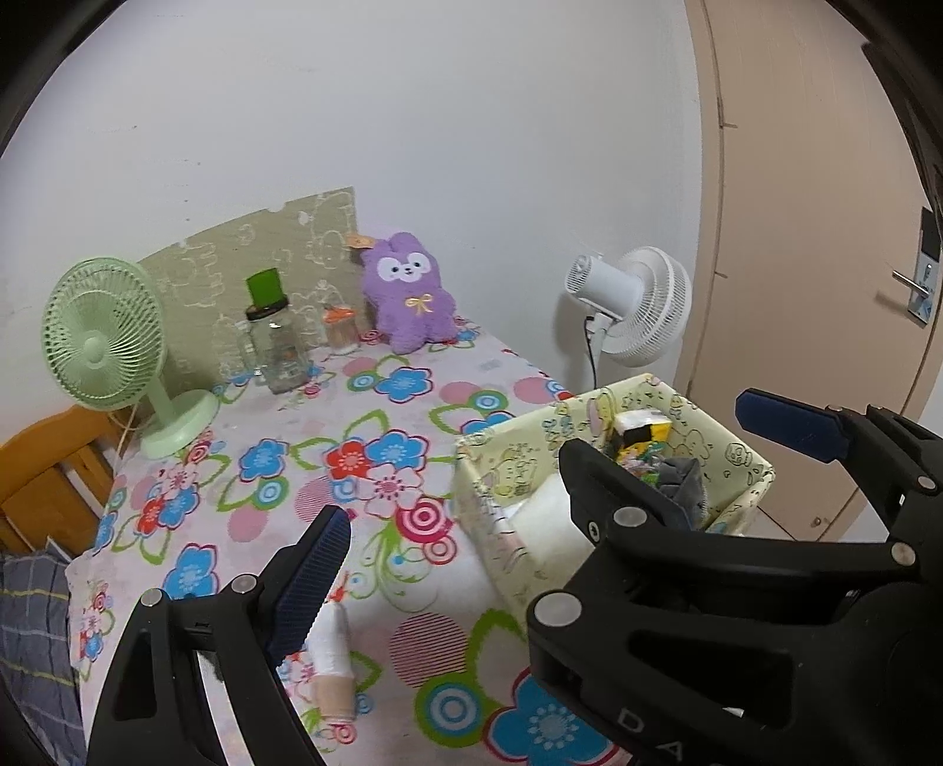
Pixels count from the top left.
The pale yellow fabric box at 502,461 is at a depth of 272 millimetres.
From where the picture was taken, the white fan at 640,299 is about 702 millimetres away.
From the viewpoint of this photo, the purple plush rabbit at 407,296 is 557 millimetres away.
The distance between the lens and the small jar at 342,333 is 579 millimetres.
For the purple plush rabbit at 407,296, the width is 120 millimetres.
